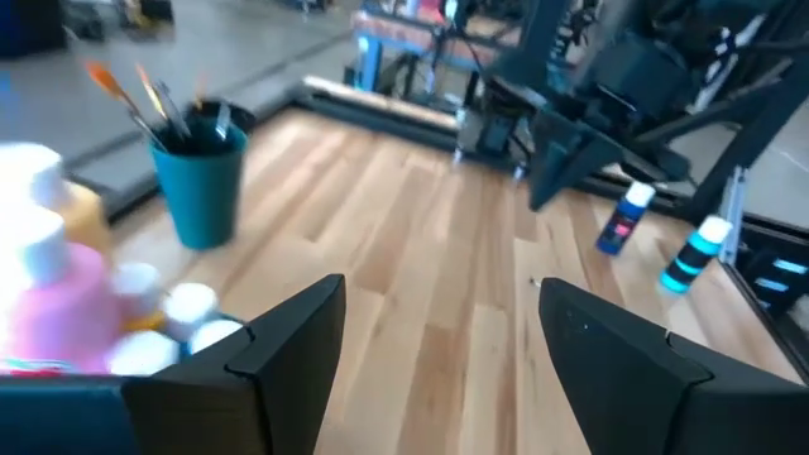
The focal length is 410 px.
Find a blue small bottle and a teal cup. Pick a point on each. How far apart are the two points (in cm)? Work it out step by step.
Blue small bottle: at (703, 244), depth ≈ 48.1 cm
Teal cup: at (197, 166), depth ≈ 34.0 cm
Gap in the image plane ≈ 53.0 cm
Depth gap = 48.1 - 34.0 = 14.1 cm
Straight-line distance = sqrt(gap in the image plane^2 + depth gap^2) = sqrt(53.0^2 + 14.1^2) = 54.8 cm
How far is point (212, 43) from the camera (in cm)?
353.5
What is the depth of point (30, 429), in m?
0.035
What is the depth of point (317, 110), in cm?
72.6
